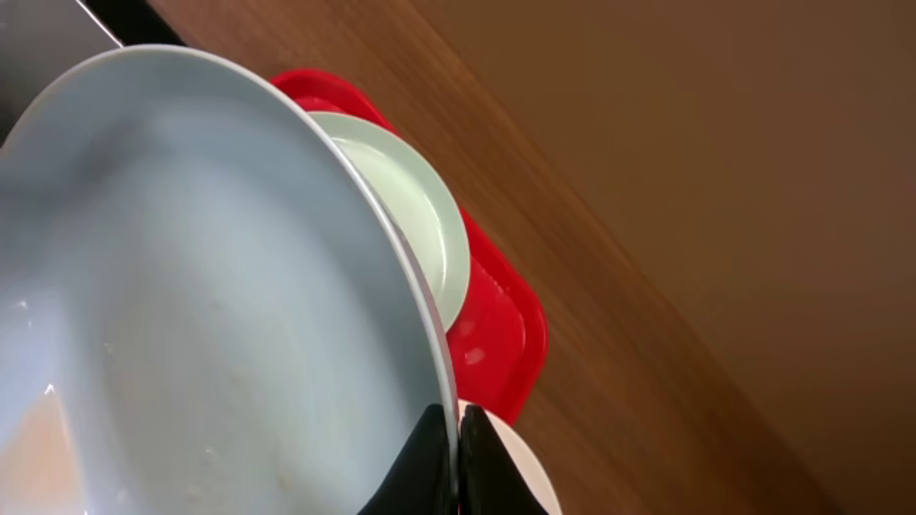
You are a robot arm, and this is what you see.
Measured sideways from the fingers, the position of the white plate near <402, 178> is 0.042 m to the left.
The TCP must translate sideways to align with the red tray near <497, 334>, by 0.035 m to the right.
Only counting the approach direction, the red tray is forward of the fingertip plane by 0.254 m.
